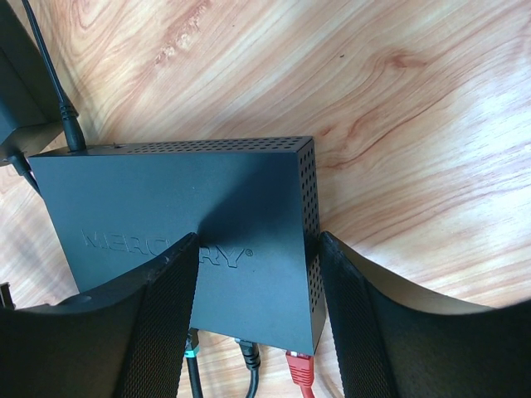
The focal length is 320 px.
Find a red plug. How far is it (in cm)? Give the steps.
Pixel: (301, 364)
Endpoints: (291, 374), (313, 373)
Size in the image = √((313 - 291)² + (374 - 373)²) = 22 px
Physical size ≈ 1.2 cm
Distance from the camera = focal length × physical size / size in the image = 320 × 1.2 / 22 = 17.5 cm
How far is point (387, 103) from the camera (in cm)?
12.0
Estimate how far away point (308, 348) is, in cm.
15.1
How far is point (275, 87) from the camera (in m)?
0.13
